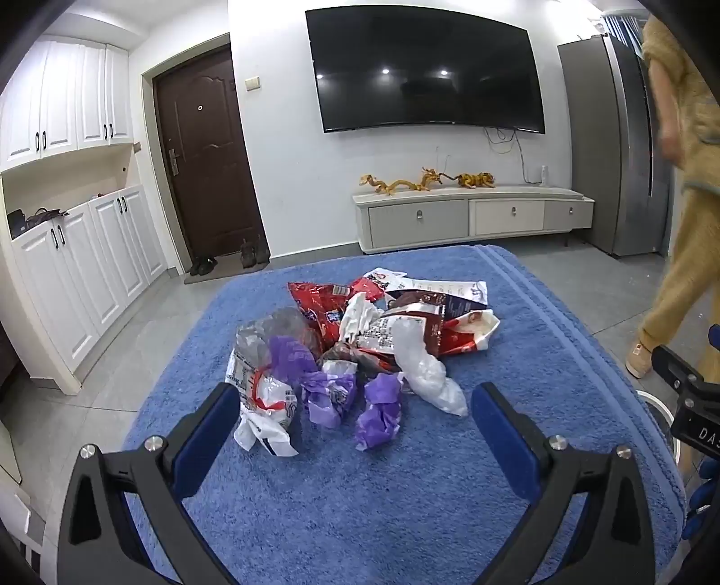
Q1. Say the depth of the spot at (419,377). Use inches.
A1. 9.2 inches

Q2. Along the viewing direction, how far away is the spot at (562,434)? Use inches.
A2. 7.1 inches

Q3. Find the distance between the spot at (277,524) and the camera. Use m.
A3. 0.162 metres

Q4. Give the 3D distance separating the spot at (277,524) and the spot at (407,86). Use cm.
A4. 183.6 centimetres

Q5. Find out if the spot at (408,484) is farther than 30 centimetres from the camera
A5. no

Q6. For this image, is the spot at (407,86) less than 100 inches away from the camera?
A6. yes

